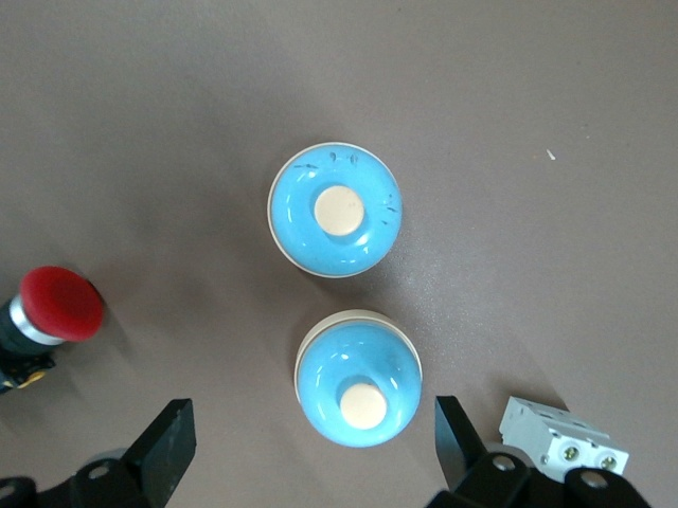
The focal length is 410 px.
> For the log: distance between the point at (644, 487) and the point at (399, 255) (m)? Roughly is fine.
~0.19 m.
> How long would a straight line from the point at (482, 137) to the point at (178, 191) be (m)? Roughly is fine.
~0.15 m.
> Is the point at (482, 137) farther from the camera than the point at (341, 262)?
Yep.
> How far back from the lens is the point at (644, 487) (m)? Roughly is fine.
~0.22 m.
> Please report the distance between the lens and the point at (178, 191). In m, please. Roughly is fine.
~0.20 m.
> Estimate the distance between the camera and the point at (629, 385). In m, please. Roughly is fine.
~0.22 m.
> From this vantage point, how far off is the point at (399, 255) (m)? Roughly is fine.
~0.21 m.
